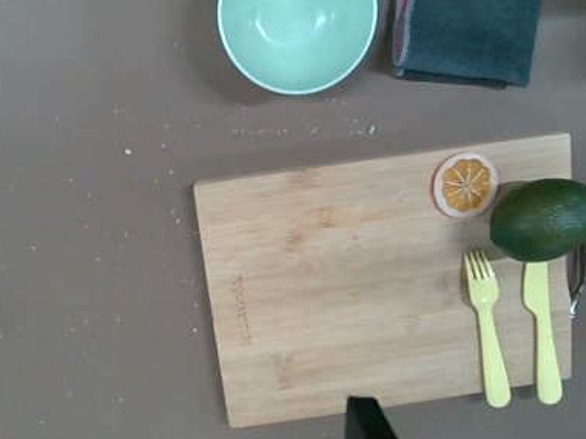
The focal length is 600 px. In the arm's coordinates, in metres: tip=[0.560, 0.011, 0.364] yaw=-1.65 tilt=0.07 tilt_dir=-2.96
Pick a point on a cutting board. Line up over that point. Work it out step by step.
Cutting board: at (366, 284)
Going straight down, the gripper lands at: (190, 183)
Error right in the image ≈ 0.155 m
Error up in the image ≈ -0.090 m
Image right, in the arm's axes = (cos(yaw), sin(yaw)) = (cos(-1.65), sin(-1.65)) = (-0.079, -0.997)
Image up, in the arm's axes = (-sin(yaw), cos(yaw)) = (0.997, -0.079)
Move = error right * image right + error up * image up = 0.155 * (-0.079, -0.997) + (-0.090) * (0.997, -0.079) = (-0.102, -0.147) m
Goal = tip + move = (0.560, 0.011) + (-0.102, -0.147) = (0.458, -0.136) m
Distance to move = sqrt((-0.102)^2 + (-0.147)^2) = 0.179 m
Lined up before the move (within 0.02 m)? 0.179 >= 0.02, so no
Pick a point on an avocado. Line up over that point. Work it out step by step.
Avocado: at (545, 219)
Going straight down, the gripper lands at: (190, 183)
Error right in the image ≈ 0.276 m
Error up in the image ≈ -0.019 m
Image right, in the arm's axes = (cos(yaw), sin(yaw)) = (cos(-1.65), sin(-1.65)) = (-0.079, -0.997)
Image up, in the arm's axes = (-sin(yaw), cos(yaw)) = (0.997, -0.079)
Move = error right * image right + error up * image up = 0.276 * (-0.079, -0.997) + (-0.019) * (0.997, -0.079) = (-0.041, -0.274) m
Goal = tip + move = (0.560, 0.011) + (-0.041, -0.274) = (0.519, -0.263) m
Distance to move = sqrt((-0.041)^2 + (-0.274)^2) = 0.277 m
Lined up before the move (within 0.02 m)? 0.277 >= 0.02, so no
